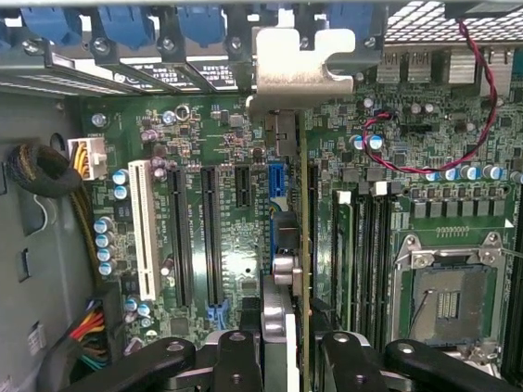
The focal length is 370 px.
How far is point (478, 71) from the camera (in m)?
0.194
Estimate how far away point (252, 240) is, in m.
0.234
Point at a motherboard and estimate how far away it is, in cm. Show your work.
Position in the image: (198, 181)
Endpoints: (96, 226), (516, 216)
Apparent size = √((516 - 96)² + (226 - 216)²) = 420 px
Actual size ≈ 27.0 cm
Depth = focal length · actual size / apparent size = 370 · 27.0 / 420 = 23.8 cm
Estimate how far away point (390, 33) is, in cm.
16.4
